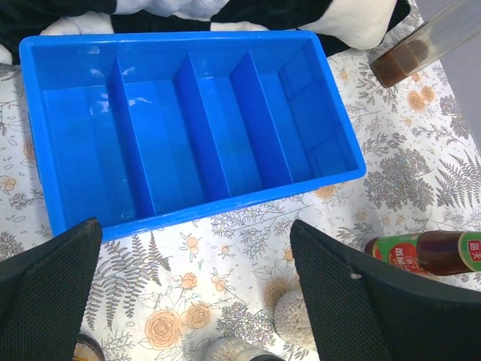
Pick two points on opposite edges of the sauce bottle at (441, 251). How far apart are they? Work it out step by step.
Real size ~ 5.0 cm
Edges: (441, 231), (441, 275)
Apparent size = 275 - 231 = 44 px
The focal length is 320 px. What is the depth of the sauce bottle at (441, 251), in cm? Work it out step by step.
Distance from the camera = focal length * real size / apparent size = 320 * 5.0 / 44 = 36.4 cm
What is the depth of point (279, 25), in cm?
46.9
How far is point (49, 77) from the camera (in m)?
0.347
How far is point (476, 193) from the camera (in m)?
0.564
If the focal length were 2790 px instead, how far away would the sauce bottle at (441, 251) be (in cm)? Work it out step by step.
Distance from the camera = focal length * real size / apparent size = 2790 * 5.0 / 44 = 317.0 cm
